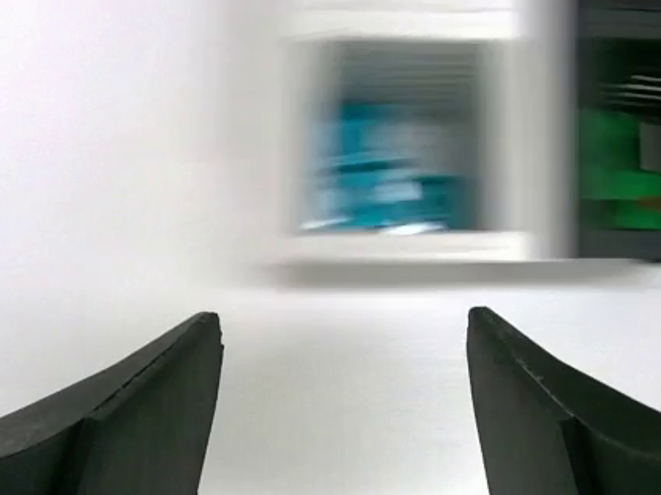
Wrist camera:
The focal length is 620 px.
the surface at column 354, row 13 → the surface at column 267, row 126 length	139 mm
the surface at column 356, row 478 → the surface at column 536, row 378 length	276 mm
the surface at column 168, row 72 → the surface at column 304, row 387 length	197 mm
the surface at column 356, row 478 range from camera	349 mm
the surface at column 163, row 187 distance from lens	357 mm
